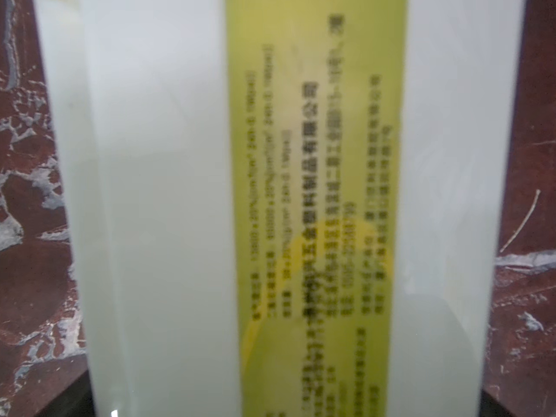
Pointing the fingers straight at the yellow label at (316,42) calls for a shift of 7mm to the right and 87mm up.
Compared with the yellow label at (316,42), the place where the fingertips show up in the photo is lower.
